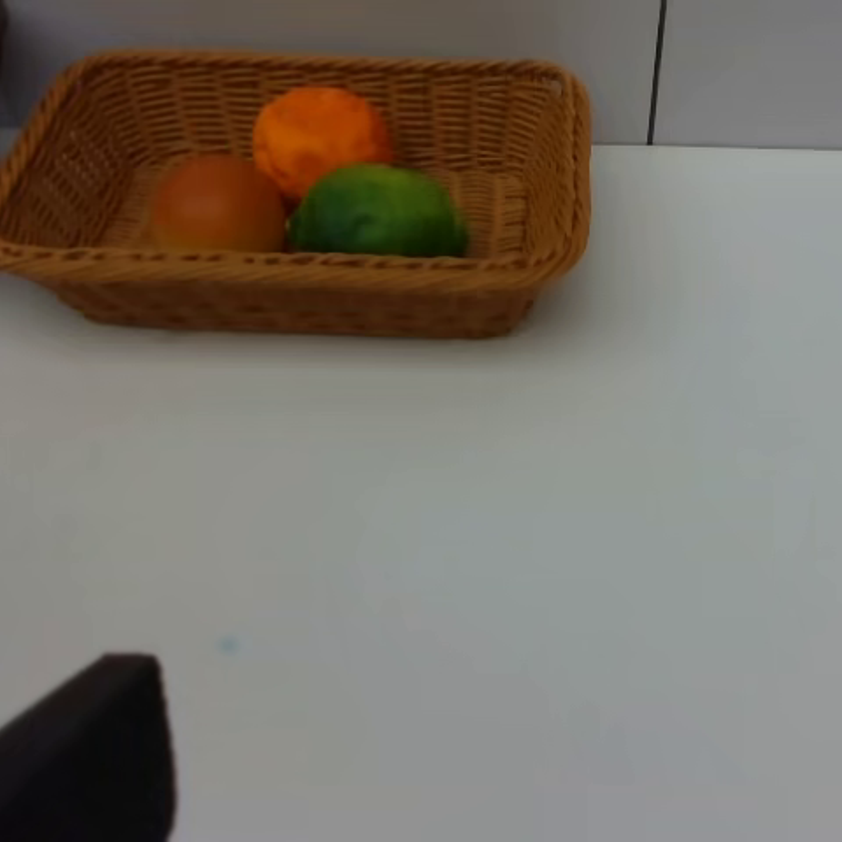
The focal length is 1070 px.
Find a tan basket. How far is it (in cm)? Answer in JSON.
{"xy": [500, 130], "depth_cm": 63.5}
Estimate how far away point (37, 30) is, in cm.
63.4
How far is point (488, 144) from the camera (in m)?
0.64
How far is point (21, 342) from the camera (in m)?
0.55
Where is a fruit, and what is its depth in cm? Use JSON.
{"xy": [371, 209], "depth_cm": 51.5}
